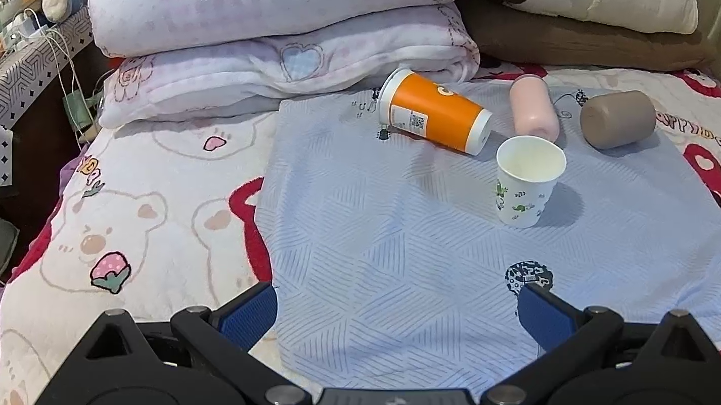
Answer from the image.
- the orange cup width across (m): 0.068
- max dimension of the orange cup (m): 0.142
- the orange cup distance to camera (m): 0.448
